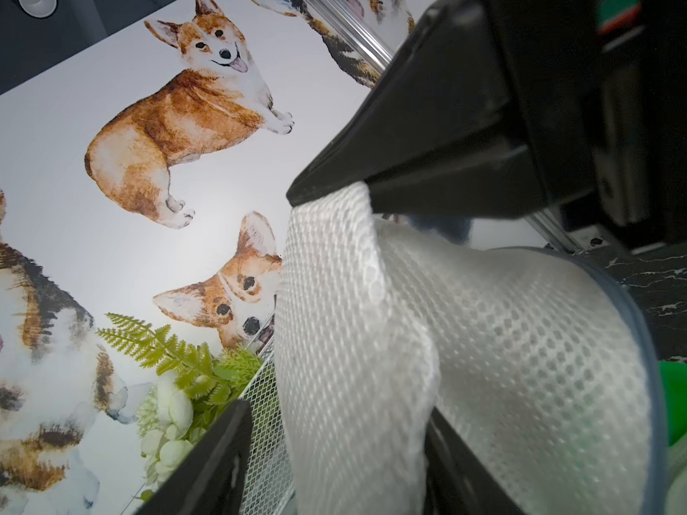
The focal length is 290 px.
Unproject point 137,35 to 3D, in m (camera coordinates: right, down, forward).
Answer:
(-0.356, -0.359, 0.474)

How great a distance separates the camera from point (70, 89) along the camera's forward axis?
0.412 m

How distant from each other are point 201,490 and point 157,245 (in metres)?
0.432

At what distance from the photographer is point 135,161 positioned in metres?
0.430

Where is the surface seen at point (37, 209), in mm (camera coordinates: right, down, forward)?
(-408, -60, 365)

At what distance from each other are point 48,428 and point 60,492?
69mm

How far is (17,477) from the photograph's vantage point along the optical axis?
31.3 cm

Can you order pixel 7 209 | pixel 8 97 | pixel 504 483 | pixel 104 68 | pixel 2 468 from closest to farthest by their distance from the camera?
pixel 504 483 < pixel 2 468 < pixel 7 209 < pixel 8 97 < pixel 104 68

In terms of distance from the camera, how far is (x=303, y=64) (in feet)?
1.950

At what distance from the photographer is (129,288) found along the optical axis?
38.7 centimetres

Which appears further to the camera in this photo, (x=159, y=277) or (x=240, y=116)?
(x=240, y=116)

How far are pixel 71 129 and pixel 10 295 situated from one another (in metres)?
0.230

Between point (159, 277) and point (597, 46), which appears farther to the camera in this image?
point (159, 277)

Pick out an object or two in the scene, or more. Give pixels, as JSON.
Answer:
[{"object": "bag", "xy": [509, 356]}]

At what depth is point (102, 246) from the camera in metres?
0.386

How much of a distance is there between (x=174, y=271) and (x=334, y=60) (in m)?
0.526

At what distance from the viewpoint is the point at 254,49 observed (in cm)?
55.8

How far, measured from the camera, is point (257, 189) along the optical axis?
50.0 centimetres
